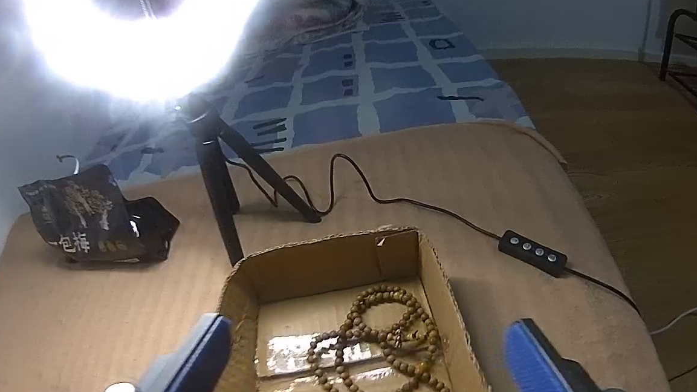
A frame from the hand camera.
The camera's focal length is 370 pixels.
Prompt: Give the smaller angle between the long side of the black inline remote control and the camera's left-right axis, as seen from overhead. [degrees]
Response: 43 degrees

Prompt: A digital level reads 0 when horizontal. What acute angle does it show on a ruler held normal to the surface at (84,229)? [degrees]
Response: 18 degrees

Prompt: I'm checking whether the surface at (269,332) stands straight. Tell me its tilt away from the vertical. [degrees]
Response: 88 degrees

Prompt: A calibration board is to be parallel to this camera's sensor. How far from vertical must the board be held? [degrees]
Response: 39 degrees

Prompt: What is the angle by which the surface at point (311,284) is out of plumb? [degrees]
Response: 9 degrees

